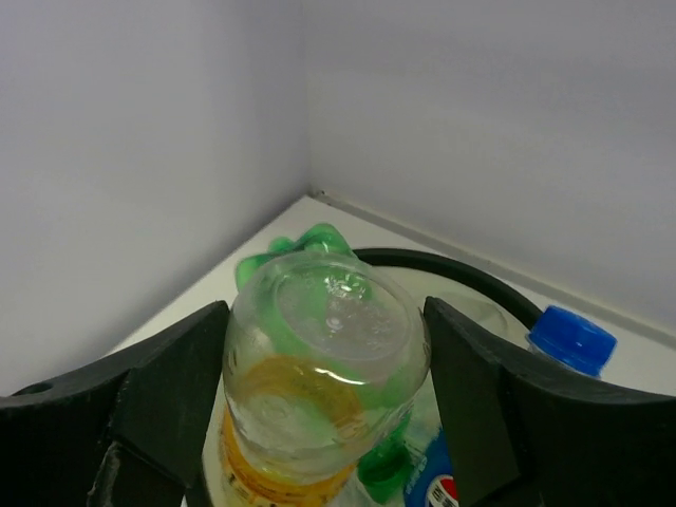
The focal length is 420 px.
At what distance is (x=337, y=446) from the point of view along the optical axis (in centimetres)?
12.6

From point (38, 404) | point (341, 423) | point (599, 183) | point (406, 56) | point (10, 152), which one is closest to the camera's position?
point (38, 404)

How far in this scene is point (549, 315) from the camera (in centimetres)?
18.7

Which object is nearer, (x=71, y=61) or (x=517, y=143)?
(x=71, y=61)

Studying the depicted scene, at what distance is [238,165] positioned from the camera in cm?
58.7

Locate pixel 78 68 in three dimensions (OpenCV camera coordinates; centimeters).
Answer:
(-23.5, -16.9, 37.1)

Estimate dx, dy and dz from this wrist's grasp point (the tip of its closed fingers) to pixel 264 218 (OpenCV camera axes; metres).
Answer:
(-0.118, -0.082, 0.536)

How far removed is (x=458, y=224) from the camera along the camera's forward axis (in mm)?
631

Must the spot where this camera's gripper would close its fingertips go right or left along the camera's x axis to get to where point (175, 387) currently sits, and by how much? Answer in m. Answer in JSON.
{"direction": "left", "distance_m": 0.036}

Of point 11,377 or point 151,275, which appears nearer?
point 11,377

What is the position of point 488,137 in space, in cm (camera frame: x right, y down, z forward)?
(18.9, -15.1, 52.8)

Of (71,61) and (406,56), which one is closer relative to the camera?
(71,61)

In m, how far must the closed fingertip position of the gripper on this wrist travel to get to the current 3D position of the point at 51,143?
0.364

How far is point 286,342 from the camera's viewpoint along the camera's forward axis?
121 millimetres

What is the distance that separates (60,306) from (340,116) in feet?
1.469

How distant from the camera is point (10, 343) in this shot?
41.5 centimetres

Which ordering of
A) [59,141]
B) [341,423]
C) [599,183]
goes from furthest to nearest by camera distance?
1. [599,183]
2. [59,141]
3. [341,423]

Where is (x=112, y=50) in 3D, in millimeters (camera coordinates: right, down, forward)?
(-214, -194, 388)

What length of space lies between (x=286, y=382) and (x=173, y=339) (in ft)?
0.113

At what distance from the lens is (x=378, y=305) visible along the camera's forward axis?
0.136 m

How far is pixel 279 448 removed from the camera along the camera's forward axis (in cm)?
12.8

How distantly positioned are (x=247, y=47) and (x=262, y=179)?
18.9 cm

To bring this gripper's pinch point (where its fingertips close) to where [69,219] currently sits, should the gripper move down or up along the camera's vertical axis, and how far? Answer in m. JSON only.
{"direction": "up", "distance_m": 0.057}

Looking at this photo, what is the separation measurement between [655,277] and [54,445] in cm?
62.2

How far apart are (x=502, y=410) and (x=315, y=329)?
0.197 feet

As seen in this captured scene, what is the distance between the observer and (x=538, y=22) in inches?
16.87

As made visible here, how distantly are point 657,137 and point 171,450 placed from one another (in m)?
0.523
